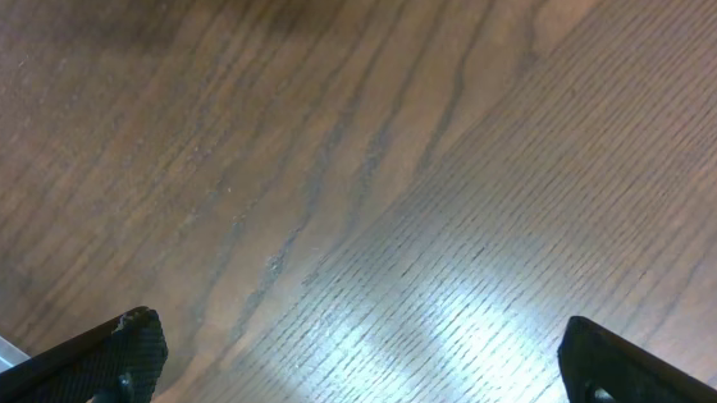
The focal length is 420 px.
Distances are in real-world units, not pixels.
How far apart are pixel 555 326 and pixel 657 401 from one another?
0.595 ft

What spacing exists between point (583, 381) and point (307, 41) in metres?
0.163

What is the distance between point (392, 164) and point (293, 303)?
3.41 inches

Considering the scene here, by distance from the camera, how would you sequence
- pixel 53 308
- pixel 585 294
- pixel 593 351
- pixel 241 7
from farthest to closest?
1. pixel 585 294
2. pixel 53 308
3. pixel 241 7
4. pixel 593 351

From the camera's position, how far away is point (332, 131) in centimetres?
19.4

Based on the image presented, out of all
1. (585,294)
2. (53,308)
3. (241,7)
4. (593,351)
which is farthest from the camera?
(585,294)

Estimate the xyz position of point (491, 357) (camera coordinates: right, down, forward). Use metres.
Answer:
(0.073, 0.086, 0.230)

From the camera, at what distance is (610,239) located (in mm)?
220

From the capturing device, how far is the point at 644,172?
21.3cm

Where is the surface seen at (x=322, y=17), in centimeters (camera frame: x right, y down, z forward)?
(-1.6, -8.2, 18.3)

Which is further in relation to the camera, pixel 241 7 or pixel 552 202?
pixel 552 202

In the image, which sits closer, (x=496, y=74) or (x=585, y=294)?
(x=496, y=74)

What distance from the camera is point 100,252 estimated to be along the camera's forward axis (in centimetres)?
19.8

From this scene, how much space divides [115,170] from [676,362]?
1.053ft

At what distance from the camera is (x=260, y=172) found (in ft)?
0.643

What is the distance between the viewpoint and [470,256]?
0.215 meters

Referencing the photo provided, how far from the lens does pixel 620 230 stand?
22.0cm

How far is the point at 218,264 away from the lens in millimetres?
205

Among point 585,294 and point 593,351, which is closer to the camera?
point 593,351

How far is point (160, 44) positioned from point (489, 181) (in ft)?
0.542

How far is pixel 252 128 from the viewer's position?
0.191 metres

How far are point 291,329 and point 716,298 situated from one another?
0.238 metres

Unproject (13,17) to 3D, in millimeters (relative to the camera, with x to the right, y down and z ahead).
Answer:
(-146, -78, 172)
